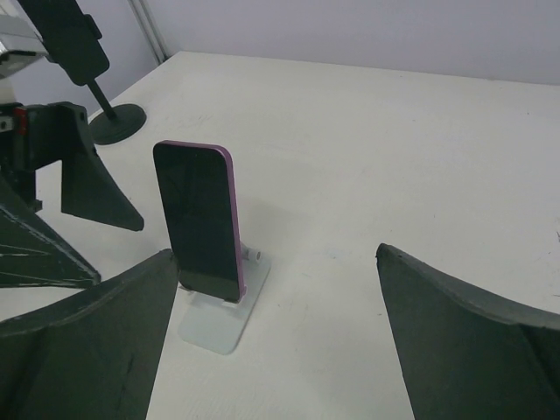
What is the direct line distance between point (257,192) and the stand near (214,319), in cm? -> 18.0 cm
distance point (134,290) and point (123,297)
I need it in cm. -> 0.7 cm
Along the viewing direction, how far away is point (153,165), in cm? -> 54.4 cm
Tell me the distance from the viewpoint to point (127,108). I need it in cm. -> 66.0 cm
